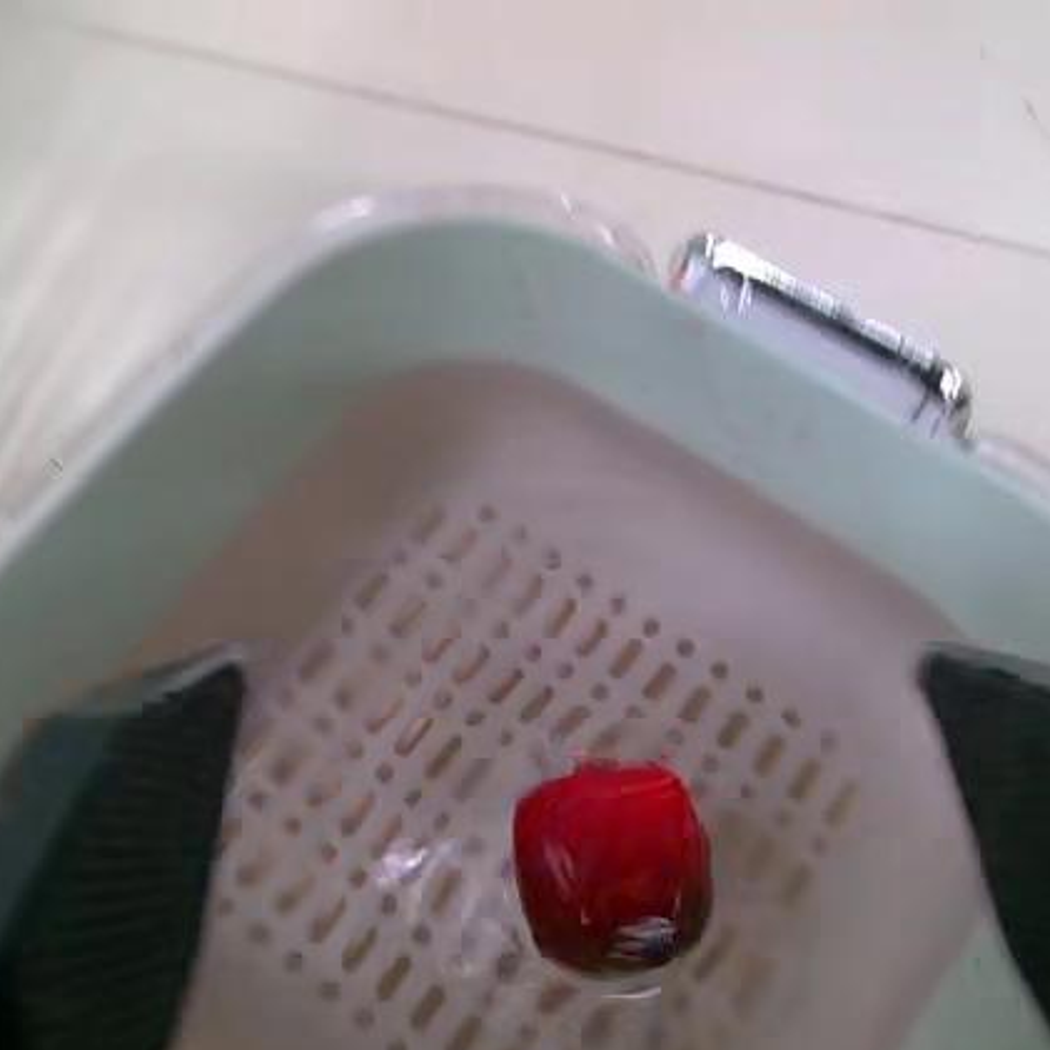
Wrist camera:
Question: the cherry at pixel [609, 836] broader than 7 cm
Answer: No

